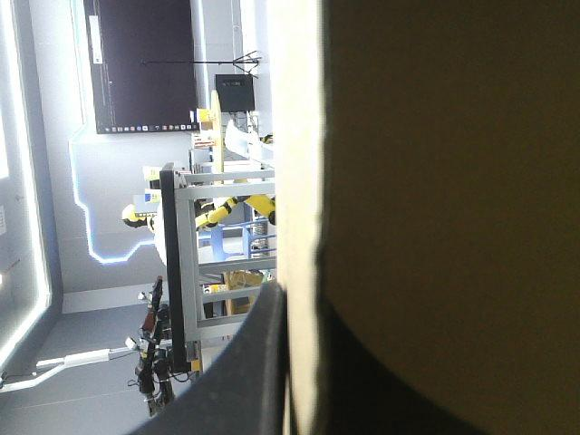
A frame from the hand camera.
The surface at <103, 386> appears at a camera distance of 4.27 meters.
Comparing the surface at <175, 300> with the surface at <100, 24>, the object at greater depth is the surface at <100, 24>.
The distance from the camera to the surface at <111, 192> is 5.57 meters.
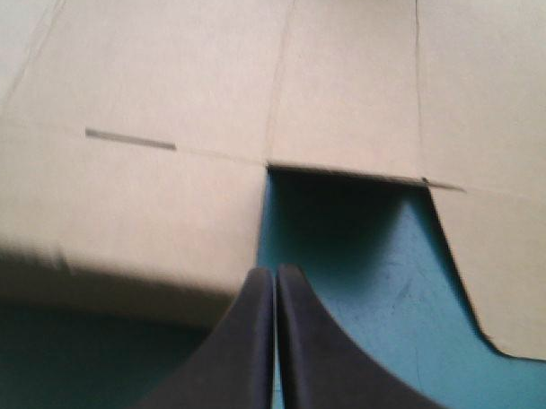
The surface at <348, 190> appears at a camera distance of 0.29 meters.
Comparing the surface at <499, 253> with the surface at <453, 4>, the object at greater depth is the surface at <453, 4>.
The distance from the camera to the surface at <69, 347> is 0.23 meters.
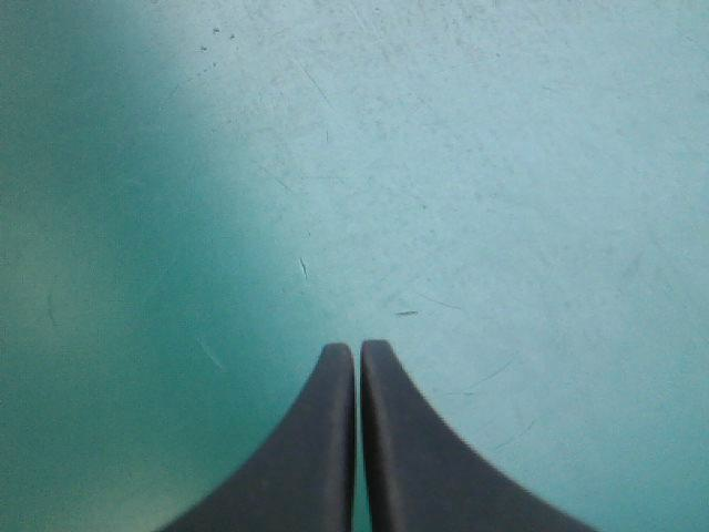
The surface at <707, 162> appears at a camera distance of 0.26 meters.
Comparing the surface at <168, 17> with the surface at <617, 461>, the object at greater depth is the surface at <168, 17>.
The distance from the camera to the surface at <584, 55> is 0.28 meters.
